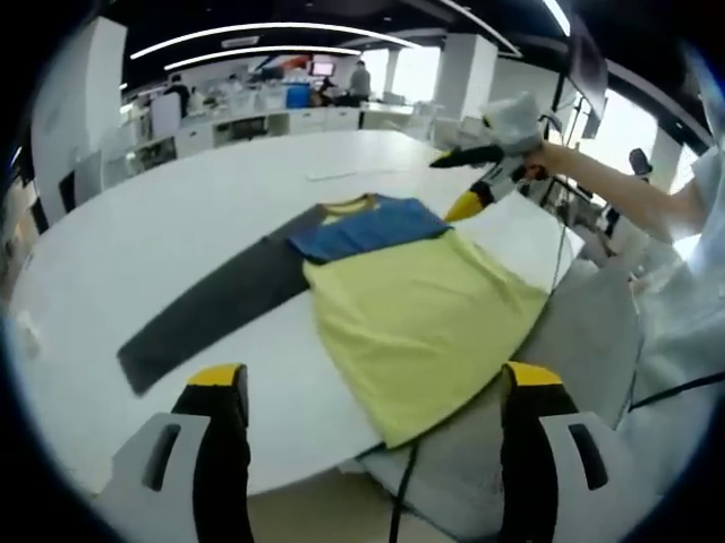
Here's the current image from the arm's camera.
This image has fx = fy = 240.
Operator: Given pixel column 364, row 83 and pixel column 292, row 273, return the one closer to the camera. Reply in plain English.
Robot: The closer one is pixel column 292, row 273.
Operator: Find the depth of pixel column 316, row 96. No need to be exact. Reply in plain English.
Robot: 203 cm, roughly.
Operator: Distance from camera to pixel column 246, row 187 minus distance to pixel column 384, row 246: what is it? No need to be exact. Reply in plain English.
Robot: Roughly 13 cm farther from the camera.
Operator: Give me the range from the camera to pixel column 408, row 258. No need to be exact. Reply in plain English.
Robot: Somewhere near 40 cm.
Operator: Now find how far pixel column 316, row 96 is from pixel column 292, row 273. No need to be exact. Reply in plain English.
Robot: About 250 cm, straight-line.
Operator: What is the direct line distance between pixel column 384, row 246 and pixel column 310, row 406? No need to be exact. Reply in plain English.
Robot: Roughly 29 cm.
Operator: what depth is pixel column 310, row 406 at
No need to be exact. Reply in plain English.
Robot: That's 21 cm.
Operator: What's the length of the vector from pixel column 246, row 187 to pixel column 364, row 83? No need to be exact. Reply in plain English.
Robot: 461 cm
